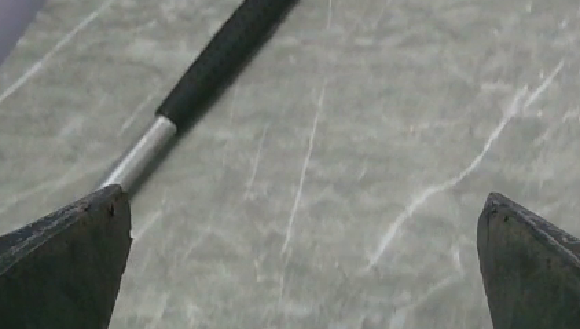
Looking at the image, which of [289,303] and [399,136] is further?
[399,136]

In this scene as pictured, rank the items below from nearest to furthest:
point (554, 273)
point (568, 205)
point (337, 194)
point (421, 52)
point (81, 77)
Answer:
point (554, 273) → point (568, 205) → point (337, 194) → point (421, 52) → point (81, 77)

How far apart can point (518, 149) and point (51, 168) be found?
21.3 cm

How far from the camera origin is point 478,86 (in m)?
0.261

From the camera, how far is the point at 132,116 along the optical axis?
29.5 cm

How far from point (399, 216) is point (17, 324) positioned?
0.164 metres

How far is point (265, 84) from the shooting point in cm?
28.8

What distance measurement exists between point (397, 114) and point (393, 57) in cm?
3.4

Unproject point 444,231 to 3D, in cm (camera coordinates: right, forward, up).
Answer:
(6.1, 23.0, -2.6)

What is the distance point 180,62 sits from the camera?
0.307 metres

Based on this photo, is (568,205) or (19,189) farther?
(19,189)

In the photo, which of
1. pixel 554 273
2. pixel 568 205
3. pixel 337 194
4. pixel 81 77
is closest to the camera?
pixel 554 273

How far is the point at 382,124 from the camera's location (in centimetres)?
26.2

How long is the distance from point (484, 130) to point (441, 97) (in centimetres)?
2.5

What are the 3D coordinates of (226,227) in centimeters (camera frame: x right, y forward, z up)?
(-2.6, 25.2, -2.6)

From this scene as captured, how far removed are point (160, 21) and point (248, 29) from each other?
62 mm

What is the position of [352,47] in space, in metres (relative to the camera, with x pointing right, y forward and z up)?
(0.031, 0.288, 0.058)

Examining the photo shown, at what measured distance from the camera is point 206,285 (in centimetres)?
24.1

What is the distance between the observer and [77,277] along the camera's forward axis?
0.122 m

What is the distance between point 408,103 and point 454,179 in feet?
0.143

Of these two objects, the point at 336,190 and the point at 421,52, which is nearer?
the point at 336,190

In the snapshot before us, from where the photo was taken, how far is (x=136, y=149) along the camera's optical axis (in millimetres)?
270

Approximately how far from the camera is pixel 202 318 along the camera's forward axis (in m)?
0.234
